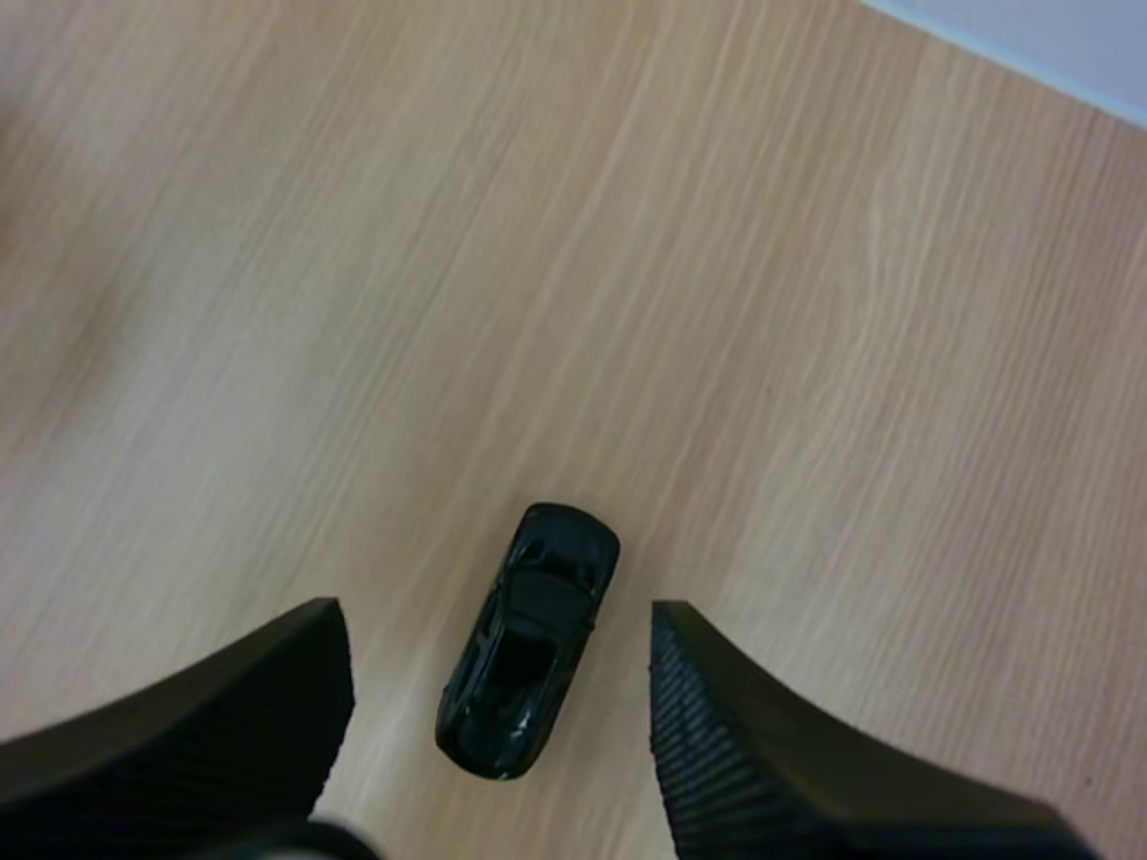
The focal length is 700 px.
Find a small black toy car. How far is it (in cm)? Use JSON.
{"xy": [504, 697], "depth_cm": 16.5}
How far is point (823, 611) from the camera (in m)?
0.193
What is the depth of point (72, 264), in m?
0.190
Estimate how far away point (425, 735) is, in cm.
18.2
